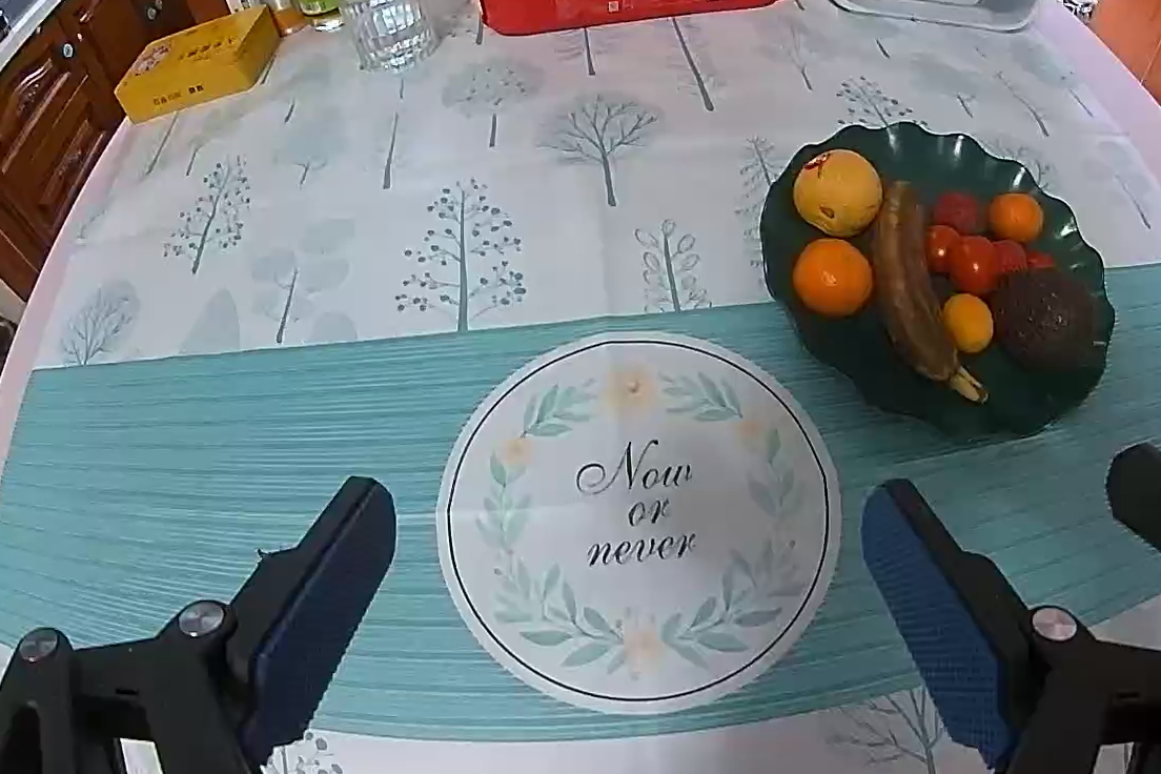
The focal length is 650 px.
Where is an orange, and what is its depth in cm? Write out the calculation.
Pixel: (832, 271)
Edges: (800, 255), (866, 301)
Span in the image = sqrt((866 - 800)**2 + (301 - 255)**2) = 80 px
Physical span ~ 4.5 cm
Depth = focal length * physical span / span in the image = 650 * 4.5 / 80 = 36.6 cm
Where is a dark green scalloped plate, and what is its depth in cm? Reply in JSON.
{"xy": [1024, 400], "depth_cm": 31.1}
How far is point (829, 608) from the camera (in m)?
0.28
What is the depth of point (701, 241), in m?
0.41
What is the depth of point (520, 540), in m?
0.30
